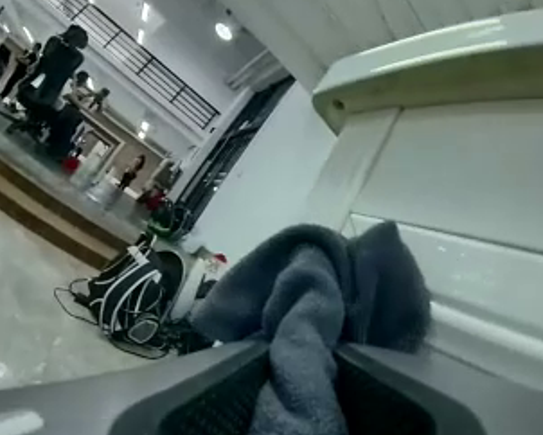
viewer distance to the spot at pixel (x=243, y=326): 0.1 meters
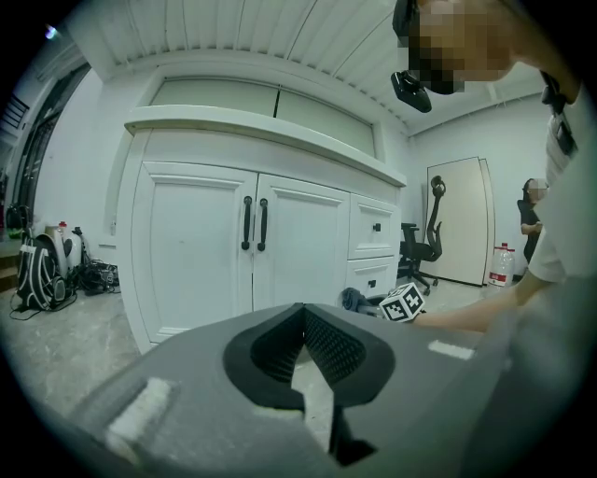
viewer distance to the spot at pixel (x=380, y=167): 0.4 meters
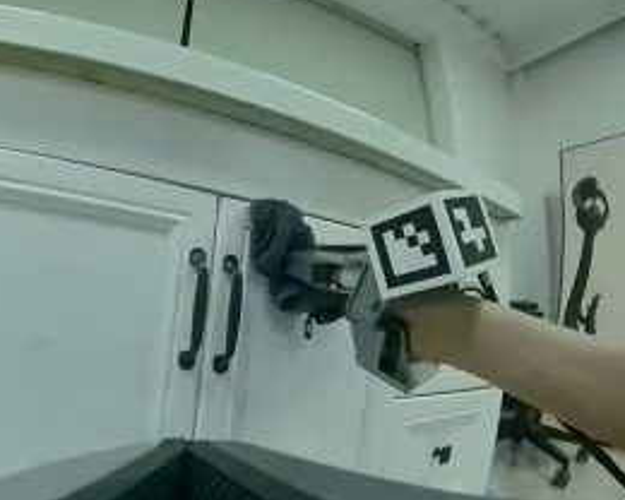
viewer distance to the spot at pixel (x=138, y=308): 0.3 meters
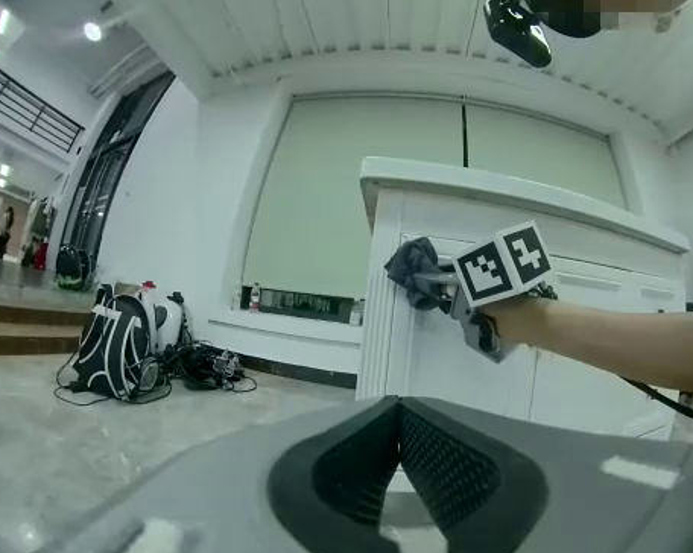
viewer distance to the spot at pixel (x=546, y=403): 0.3 meters
